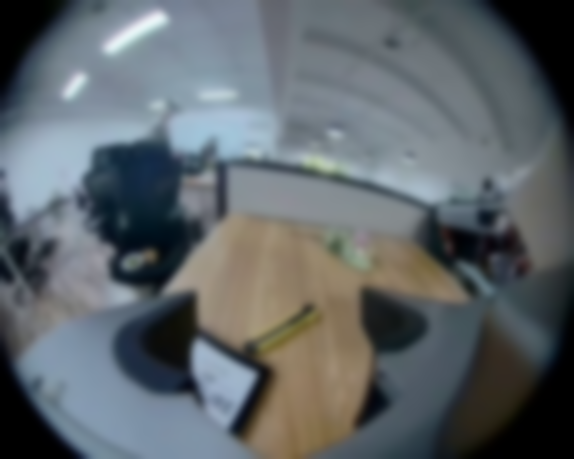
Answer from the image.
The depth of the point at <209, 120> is 3.9 meters.
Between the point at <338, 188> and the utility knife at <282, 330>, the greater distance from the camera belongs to the point at <338, 188>.
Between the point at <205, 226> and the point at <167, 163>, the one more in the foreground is the point at <167, 163>.
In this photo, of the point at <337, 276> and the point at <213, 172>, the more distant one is the point at <213, 172>.
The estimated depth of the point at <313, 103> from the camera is 3.9 meters.
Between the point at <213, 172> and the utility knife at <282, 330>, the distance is 2.1 meters.
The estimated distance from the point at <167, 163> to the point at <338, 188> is 1.2 meters.
